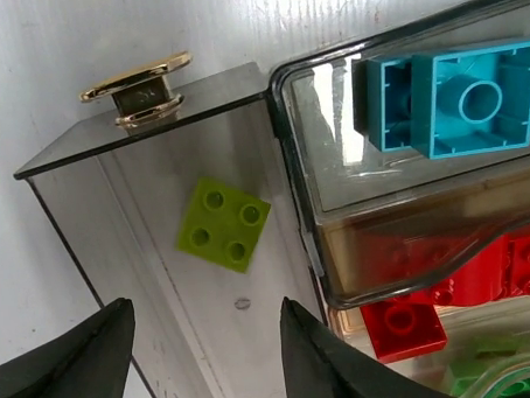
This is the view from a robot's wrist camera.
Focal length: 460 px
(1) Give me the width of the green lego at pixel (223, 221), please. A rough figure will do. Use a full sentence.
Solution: The width of the green lego at pixel (223, 221) is 3 centimeters.
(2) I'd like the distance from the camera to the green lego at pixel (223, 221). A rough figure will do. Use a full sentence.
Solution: Relative to the camera, the green lego at pixel (223, 221) sits at a depth of 18 centimeters.
